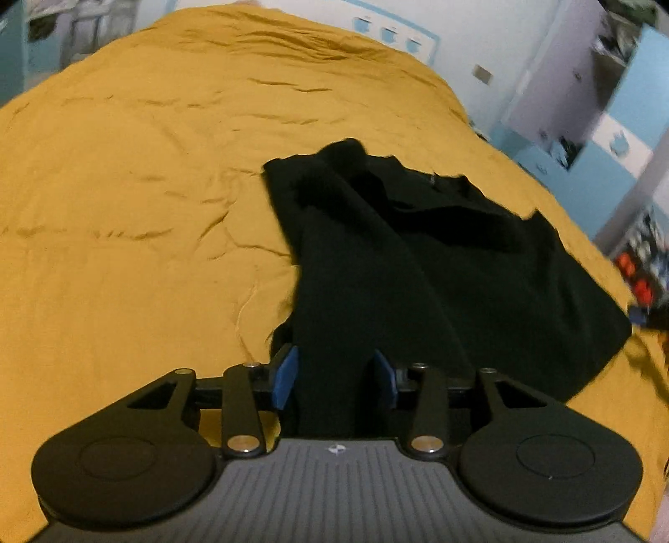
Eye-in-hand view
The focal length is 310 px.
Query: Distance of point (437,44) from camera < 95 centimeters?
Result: no
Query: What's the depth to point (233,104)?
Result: about 53.7 centimeters
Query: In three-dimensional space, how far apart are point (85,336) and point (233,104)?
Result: about 53.6 centimeters
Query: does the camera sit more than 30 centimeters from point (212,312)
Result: no
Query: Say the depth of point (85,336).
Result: about 16.4 centimeters
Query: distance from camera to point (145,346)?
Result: about 17.7 centimeters
